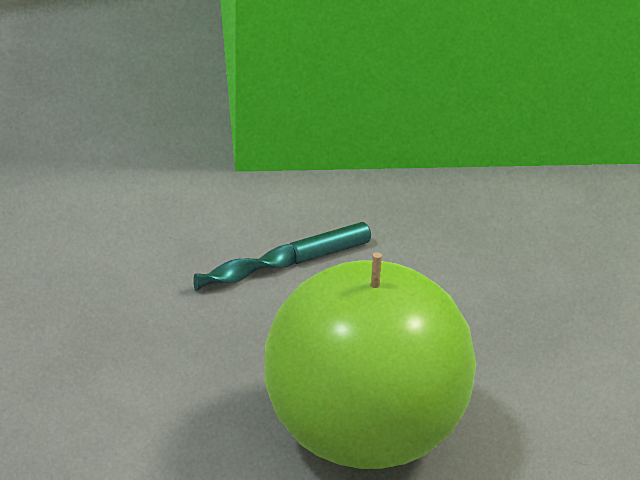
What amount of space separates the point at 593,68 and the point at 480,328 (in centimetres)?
12.4

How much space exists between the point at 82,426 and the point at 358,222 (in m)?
0.141

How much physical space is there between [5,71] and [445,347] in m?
0.292

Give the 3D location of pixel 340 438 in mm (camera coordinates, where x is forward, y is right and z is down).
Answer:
(376, 6, 53)

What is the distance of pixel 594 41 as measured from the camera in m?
0.517

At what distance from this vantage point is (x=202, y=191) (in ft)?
1.713

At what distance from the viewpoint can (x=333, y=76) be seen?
1.690 ft

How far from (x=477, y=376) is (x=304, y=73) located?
0.139 metres

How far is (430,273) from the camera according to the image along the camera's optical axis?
0.484 metres

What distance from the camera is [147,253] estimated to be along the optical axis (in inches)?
19.20

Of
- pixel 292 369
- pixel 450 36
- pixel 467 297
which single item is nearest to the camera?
pixel 292 369

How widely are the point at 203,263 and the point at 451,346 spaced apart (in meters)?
0.131

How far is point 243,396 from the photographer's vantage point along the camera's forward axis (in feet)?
1.401

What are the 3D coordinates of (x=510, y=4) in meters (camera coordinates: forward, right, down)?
(0.505, 0.069, -0.085)

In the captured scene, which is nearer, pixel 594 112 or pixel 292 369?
pixel 292 369

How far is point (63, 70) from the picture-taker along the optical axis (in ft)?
1.958

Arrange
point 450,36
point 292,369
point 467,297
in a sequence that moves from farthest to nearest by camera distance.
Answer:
point 450,36 → point 467,297 → point 292,369

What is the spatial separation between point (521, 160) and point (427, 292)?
0.172 metres

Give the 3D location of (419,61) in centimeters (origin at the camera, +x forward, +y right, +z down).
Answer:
(51.5, 3.7, -6.6)

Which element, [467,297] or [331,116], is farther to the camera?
[331,116]

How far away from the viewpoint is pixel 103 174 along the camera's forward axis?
52.9 cm

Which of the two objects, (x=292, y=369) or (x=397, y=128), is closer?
(x=292, y=369)

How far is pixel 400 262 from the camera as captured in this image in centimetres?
48.9
